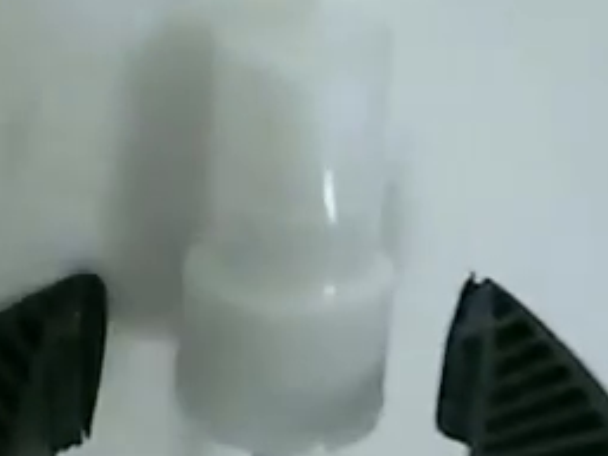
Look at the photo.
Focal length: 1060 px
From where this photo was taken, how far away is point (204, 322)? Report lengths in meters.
0.123 meters
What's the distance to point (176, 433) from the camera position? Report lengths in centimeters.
14.7 centimeters
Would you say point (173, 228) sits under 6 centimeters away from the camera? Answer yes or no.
No
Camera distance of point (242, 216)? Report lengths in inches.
4.9 inches
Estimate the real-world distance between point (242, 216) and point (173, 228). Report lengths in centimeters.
1.2 centimeters
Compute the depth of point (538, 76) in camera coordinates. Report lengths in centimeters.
14.5 centimeters
